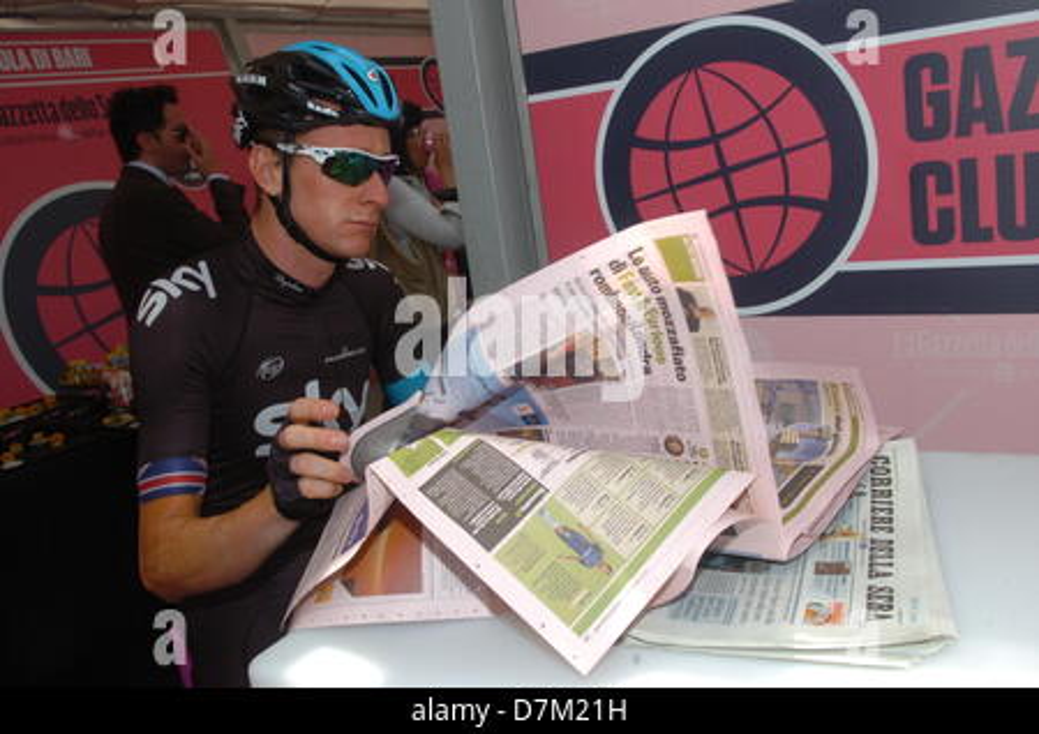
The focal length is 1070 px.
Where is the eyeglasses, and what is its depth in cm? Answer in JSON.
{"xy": [347, 162], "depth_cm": 164.4}
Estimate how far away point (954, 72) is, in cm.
140.0
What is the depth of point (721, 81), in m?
1.544
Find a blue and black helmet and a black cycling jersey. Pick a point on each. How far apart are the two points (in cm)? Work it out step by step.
Blue and black helmet: at (312, 91), depth ~ 162.3 cm
Black cycling jersey: at (248, 368), depth ~ 168.7 cm
Gap in the image plane ~ 43.5 cm
Depth gap = 168.7 - 162.3 = 6.4 cm
Distance = sqrt(gap in the image plane**2 + depth gap**2) = sqrt(43.5**2 + 6.4**2) = 44.0 cm
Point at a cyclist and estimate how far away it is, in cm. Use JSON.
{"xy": [266, 356], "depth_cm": 170.6}
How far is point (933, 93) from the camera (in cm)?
142.1
